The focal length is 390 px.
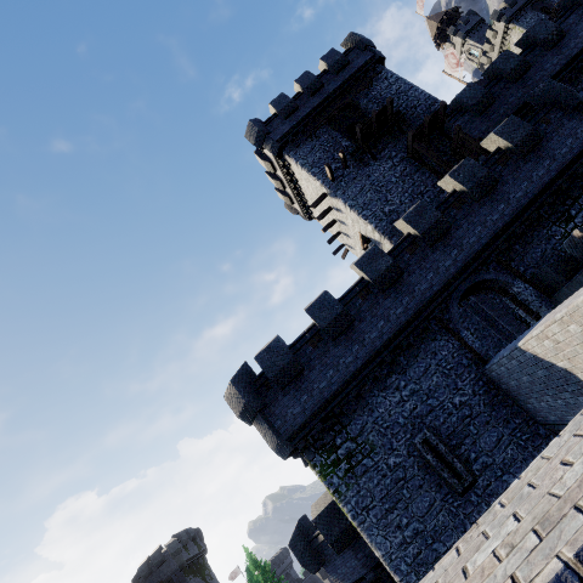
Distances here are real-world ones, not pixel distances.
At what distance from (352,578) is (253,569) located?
48548 millimetres

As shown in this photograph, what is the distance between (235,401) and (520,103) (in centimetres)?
2204

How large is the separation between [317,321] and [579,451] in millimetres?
15319

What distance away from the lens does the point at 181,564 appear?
55.3m

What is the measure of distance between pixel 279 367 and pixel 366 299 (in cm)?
474

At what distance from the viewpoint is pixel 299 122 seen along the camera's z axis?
2701 cm

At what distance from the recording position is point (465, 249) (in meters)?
16.4

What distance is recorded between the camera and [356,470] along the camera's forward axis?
15.5 m

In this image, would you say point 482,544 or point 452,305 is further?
point 452,305

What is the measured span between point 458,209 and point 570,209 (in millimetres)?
4721

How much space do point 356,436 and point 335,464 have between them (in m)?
1.35

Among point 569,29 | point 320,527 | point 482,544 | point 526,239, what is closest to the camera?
point 482,544

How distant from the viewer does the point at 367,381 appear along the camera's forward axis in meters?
16.4

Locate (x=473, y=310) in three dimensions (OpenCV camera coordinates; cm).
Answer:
(1193, 118, 2457)

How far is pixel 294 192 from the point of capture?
3196cm

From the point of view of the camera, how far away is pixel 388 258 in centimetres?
1674

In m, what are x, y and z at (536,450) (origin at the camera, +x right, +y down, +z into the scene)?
(9.05, 5.79, 13.95)

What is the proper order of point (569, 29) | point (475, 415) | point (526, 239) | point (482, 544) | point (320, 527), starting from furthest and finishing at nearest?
point (569, 29), point (320, 527), point (526, 239), point (475, 415), point (482, 544)

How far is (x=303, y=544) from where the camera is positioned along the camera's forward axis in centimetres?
2039

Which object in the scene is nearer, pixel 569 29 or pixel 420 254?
pixel 420 254

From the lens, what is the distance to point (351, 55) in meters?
27.6

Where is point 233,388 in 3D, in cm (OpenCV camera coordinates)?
(-235, 407, 1701)
